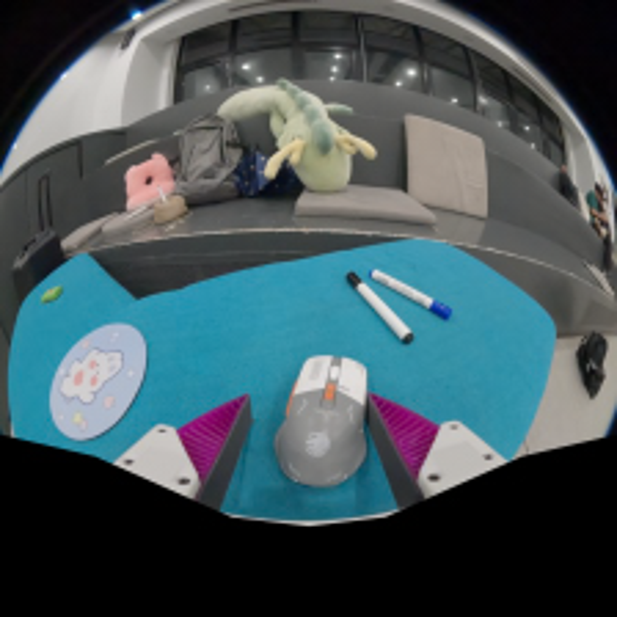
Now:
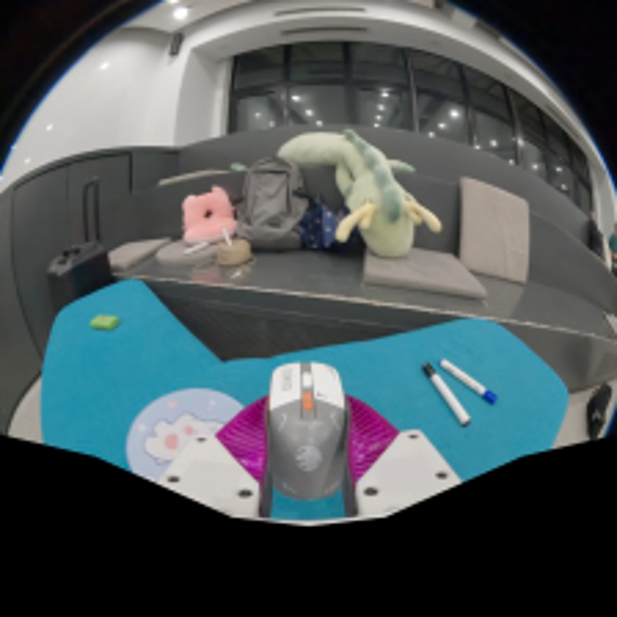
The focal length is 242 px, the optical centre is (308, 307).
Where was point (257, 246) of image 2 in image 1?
[193, 200]
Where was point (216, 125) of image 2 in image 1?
[162, 100]
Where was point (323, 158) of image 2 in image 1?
[257, 108]
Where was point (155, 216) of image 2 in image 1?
[103, 195]
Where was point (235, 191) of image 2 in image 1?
[172, 153]
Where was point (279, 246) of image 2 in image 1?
[215, 197]
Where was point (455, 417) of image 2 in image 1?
[392, 331]
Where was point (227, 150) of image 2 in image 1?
[170, 120]
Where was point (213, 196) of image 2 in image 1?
[153, 163]
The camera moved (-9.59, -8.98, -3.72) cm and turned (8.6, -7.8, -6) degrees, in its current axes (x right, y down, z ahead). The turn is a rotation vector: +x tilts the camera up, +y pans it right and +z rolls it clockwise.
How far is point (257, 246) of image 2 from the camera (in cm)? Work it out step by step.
Match in image 1: (193, 200)
Lens distortion: too large to triangulate
Estimated depth ≈ 106.0 cm
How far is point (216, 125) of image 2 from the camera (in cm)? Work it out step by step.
Match in image 1: (162, 100)
Lens distortion: too large to triangulate
Estimated depth ≈ 204.4 cm
